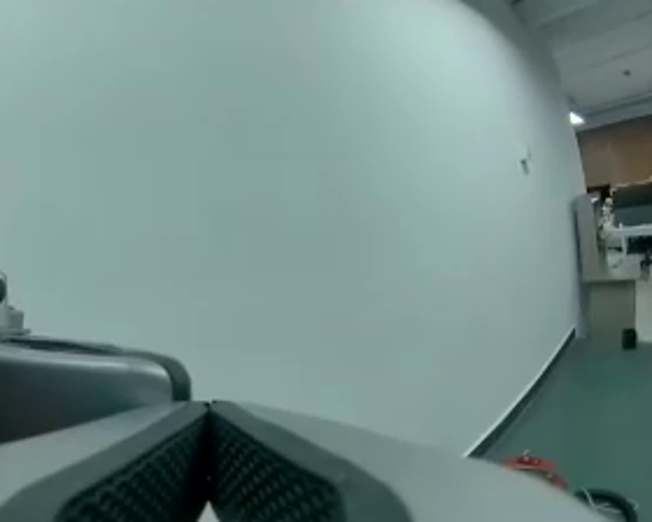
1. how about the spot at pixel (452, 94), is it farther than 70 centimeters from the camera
yes
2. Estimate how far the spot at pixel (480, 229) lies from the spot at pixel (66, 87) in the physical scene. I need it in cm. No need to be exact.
154 centimeters
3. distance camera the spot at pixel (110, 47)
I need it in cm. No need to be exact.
55 centimeters
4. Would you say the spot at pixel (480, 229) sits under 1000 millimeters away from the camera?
no
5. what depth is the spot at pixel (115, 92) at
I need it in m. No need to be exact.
0.57 meters
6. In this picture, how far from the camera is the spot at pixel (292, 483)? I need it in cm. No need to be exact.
8 centimeters
